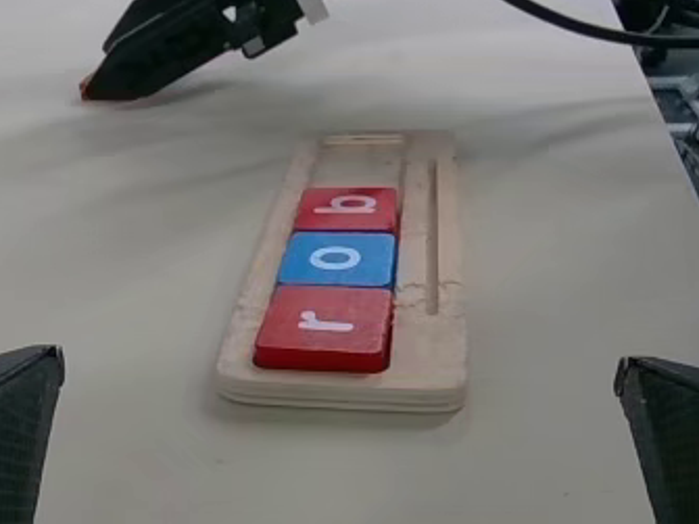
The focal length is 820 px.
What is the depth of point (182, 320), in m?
0.23
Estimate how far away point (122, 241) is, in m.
0.27
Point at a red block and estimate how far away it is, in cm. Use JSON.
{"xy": [320, 328], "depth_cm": 20.2}
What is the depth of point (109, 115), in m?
0.37
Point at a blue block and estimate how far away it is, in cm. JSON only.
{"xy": [320, 259], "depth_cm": 23.1}
